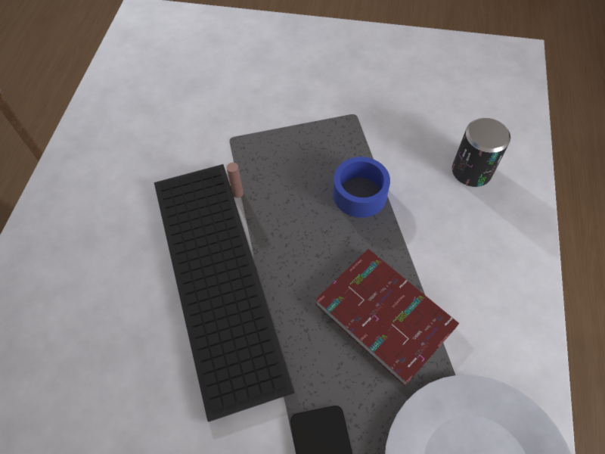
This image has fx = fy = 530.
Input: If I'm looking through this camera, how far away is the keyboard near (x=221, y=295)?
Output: The keyboard near (x=221, y=295) sits about 84.2 centimetres away.
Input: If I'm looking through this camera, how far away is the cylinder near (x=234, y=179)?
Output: The cylinder near (x=234, y=179) sits about 90.2 centimetres away.
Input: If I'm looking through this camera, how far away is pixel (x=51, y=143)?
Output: Pixel (x=51, y=143) sits about 102.2 centimetres away.
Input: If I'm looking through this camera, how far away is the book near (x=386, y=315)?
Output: The book near (x=386, y=315) sits about 81.3 centimetres away.
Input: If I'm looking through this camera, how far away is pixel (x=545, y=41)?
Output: Pixel (x=545, y=41) sits about 221.8 centimetres away.
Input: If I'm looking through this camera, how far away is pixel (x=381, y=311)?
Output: Pixel (x=381, y=311) sits about 81.7 centimetres away.
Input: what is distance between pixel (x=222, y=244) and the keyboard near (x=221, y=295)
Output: Looks like 9.2 centimetres.
